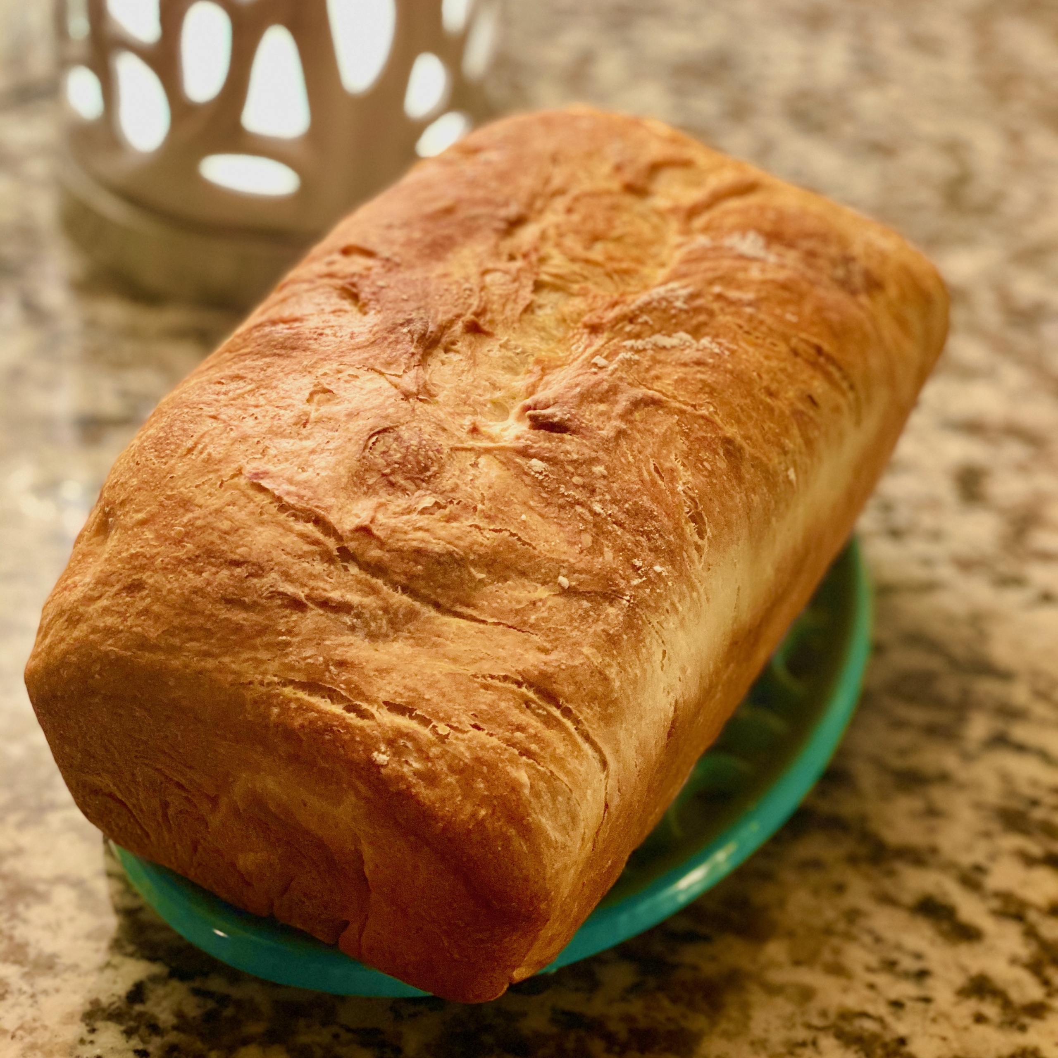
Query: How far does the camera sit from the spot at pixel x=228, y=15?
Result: 53.0 centimeters
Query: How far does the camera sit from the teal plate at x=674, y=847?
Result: 44.3 centimeters
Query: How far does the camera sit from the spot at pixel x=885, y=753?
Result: 50.6 centimeters
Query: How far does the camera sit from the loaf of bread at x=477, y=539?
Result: 38.7 centimeters
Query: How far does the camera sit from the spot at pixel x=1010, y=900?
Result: 47.1 centimeters
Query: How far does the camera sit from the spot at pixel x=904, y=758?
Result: 50.6 centimeters
